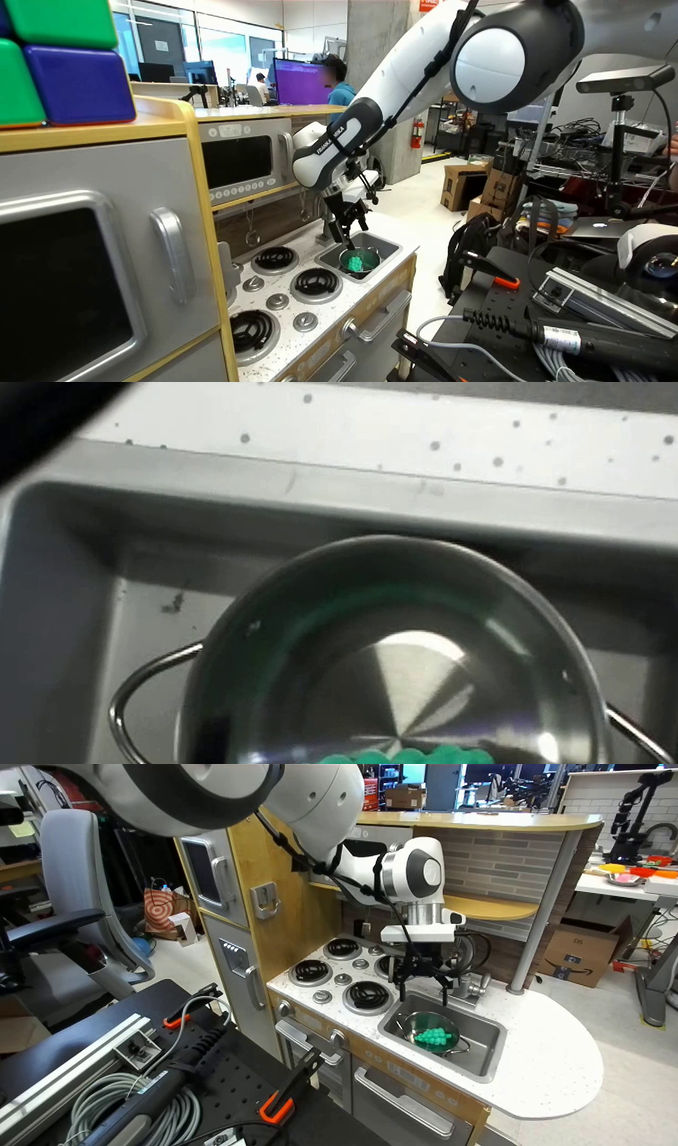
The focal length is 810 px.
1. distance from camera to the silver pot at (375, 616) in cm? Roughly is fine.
29 cm
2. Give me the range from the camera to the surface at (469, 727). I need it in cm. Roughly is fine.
28 cm
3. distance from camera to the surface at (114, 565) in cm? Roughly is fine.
32 cm
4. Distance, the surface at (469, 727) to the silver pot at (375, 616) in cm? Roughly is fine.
5 cm
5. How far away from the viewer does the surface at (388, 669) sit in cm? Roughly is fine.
30 cm
